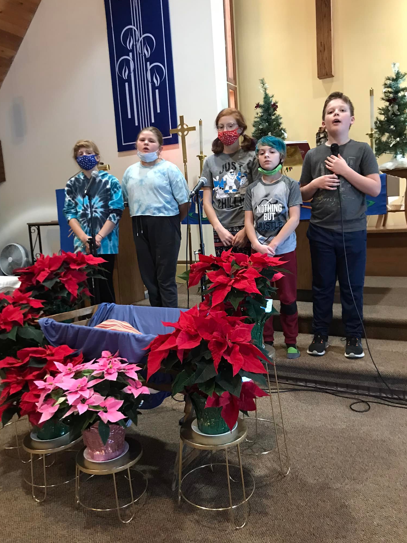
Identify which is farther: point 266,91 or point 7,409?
point 266,91

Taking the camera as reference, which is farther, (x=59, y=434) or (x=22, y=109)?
(x=22, y=109)

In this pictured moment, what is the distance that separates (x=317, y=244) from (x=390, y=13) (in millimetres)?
3711

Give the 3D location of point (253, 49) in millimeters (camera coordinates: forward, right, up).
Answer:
(5232, 613, 2708)

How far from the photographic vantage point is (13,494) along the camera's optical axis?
5.28 ft

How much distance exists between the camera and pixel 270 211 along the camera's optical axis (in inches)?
84.4

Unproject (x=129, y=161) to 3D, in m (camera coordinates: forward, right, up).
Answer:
(4.83, -0.83, 1.24)

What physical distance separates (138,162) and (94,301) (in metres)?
0.88

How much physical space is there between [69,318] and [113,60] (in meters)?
3.90

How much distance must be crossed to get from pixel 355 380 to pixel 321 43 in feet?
13.2

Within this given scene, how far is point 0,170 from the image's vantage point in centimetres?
575

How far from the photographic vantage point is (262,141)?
210cm

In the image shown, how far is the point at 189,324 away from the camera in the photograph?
124 centimetres

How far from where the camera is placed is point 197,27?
427 cm

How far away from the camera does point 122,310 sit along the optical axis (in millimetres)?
1856

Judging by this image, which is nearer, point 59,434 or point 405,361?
point 59,434

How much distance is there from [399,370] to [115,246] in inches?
70.3

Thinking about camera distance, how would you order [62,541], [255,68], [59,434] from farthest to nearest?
1. [255,68]
2. [59,434]
3. [62,541]

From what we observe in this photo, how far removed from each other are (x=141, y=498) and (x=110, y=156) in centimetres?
414

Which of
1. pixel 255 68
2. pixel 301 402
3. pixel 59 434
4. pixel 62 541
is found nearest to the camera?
pixel 62 541

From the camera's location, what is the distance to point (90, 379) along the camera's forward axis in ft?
4.46

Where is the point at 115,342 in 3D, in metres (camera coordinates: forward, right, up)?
(1.47, -0.30, -0.24)

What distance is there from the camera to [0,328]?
1.59m
